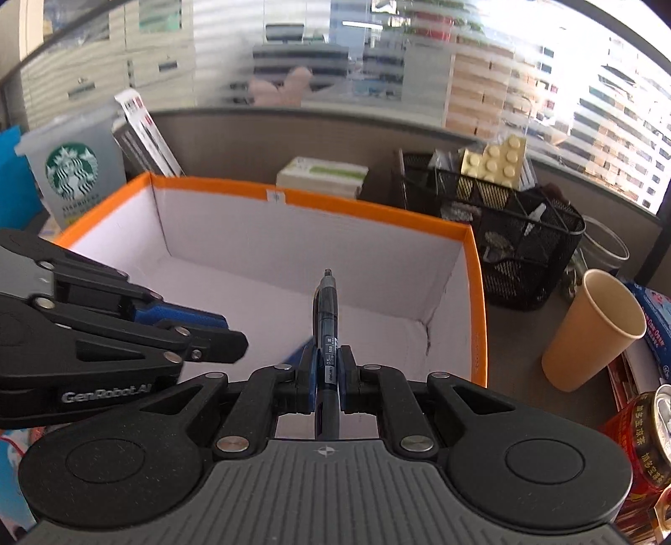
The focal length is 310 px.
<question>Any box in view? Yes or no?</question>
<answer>yes</answer>
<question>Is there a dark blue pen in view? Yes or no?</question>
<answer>yes</answer>
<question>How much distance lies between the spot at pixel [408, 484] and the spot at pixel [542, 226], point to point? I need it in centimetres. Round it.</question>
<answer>I get 26 centimeters.</answer>
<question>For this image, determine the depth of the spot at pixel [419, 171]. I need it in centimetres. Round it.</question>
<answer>Close to 28 centimeters.</answer>
